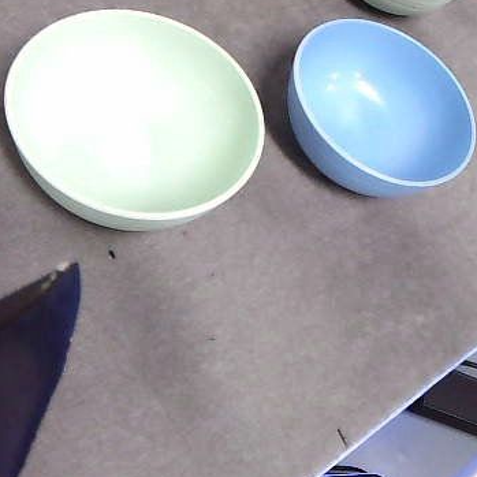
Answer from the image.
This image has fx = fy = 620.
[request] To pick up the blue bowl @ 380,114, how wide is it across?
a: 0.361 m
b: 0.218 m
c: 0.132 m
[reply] c: 0.132 m
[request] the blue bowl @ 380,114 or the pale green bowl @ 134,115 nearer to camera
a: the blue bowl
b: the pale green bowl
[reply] b: the pale green bowl
